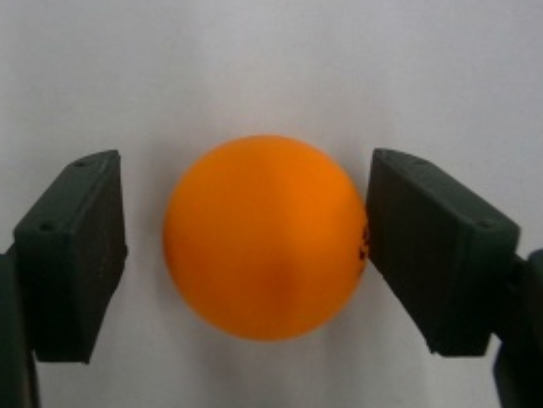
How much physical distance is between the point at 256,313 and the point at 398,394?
54 mm

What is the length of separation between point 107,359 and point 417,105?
9.8 cm

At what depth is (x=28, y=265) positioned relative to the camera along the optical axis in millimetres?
63

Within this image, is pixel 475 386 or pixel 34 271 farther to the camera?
pixel 475 386

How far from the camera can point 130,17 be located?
0.354ft

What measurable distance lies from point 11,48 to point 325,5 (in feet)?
0.259

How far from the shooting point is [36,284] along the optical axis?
0.064 meters

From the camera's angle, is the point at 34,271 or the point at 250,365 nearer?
the point at 34,271

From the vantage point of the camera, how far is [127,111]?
107 mm

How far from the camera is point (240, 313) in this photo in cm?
8.2

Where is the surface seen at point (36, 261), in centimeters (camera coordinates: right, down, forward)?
(-3.5, 0.9, 6.3)

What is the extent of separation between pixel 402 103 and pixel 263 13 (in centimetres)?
4.1

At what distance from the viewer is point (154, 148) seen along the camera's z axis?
108 millimetres

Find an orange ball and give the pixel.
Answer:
(265, 234)

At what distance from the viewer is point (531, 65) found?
0.394 ft

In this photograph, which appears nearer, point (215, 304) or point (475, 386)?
point (215, 304)

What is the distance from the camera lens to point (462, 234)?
0.069 metres

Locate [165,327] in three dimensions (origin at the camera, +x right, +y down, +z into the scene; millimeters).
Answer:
(-26, 30, 108)
